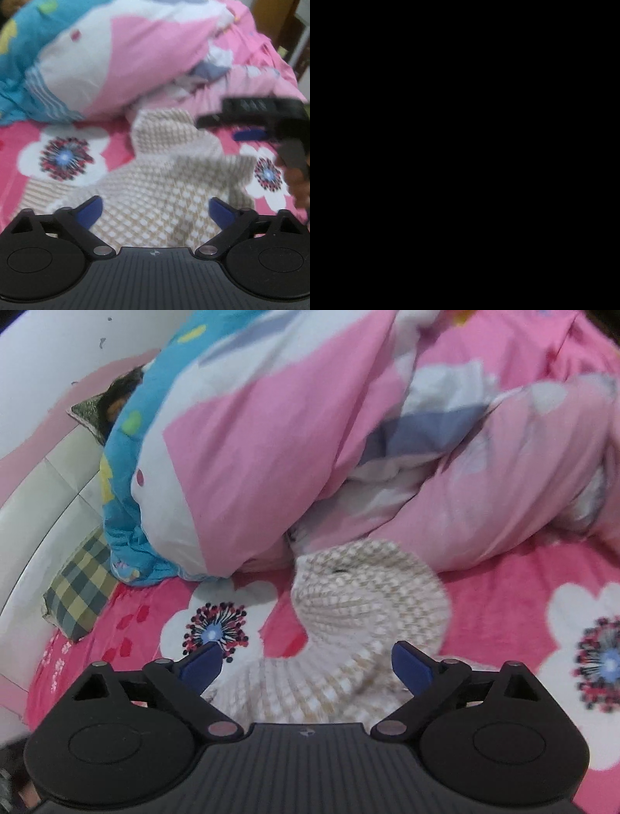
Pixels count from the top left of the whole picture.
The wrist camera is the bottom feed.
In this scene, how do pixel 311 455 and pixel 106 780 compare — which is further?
pixel 311 455

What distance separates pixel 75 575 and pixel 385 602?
800 mm

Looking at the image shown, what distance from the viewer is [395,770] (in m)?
0.045

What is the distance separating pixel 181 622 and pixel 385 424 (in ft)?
1.465

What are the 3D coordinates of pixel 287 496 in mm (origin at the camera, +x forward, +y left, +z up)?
(281, 20, 82)

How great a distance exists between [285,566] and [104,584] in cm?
52.0

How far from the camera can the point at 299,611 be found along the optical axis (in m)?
0.342

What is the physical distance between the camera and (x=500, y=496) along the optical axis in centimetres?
25.4

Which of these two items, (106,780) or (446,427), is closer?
(106,780)

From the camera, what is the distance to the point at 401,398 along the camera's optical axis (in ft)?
0.783

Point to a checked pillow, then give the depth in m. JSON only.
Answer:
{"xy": [78, 597], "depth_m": 0.588}

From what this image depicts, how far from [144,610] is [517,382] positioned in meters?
0.756

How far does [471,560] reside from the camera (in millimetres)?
309

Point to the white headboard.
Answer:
(34, 496)

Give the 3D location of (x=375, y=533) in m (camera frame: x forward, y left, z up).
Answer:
(0.339, -0.081, 0.055)

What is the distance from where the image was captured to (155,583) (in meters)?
0.566

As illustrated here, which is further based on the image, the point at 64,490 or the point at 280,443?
the point at 64,490

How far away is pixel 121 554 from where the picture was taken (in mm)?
525

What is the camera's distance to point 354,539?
34.4 centimetres
